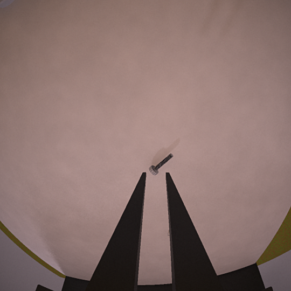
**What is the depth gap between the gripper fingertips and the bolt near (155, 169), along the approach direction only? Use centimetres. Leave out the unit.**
5.6

